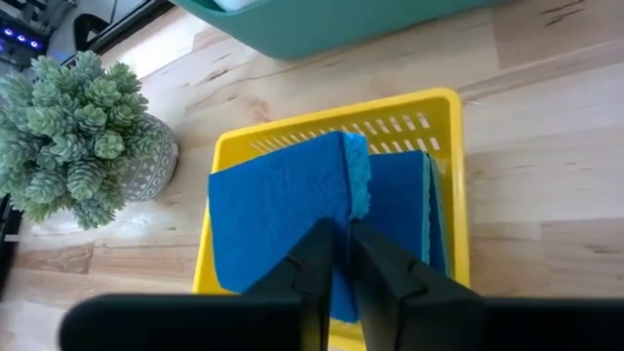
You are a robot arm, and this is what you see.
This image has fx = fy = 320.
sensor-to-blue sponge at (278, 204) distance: 11.9 centimeters
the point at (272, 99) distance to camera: 28.6 centimeters
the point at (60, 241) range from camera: 45.4 centimeters
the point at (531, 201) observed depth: 16.1 centimeters
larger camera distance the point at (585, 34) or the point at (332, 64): the point at (332, 64)
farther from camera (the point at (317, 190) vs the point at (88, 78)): the point at (88, 78)
